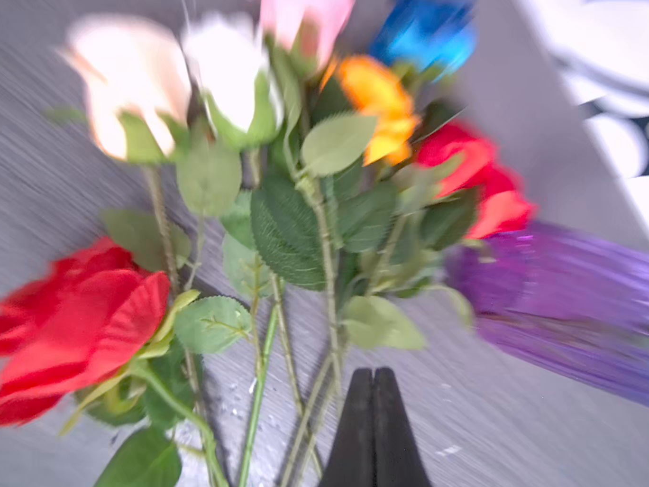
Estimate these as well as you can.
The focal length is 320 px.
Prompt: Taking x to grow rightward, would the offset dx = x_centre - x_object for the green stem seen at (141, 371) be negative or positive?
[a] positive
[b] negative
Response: [a]

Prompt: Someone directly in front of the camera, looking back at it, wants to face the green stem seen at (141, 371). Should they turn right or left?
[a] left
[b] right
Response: [b]

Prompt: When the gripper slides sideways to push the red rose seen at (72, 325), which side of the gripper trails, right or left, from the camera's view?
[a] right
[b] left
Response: [a]

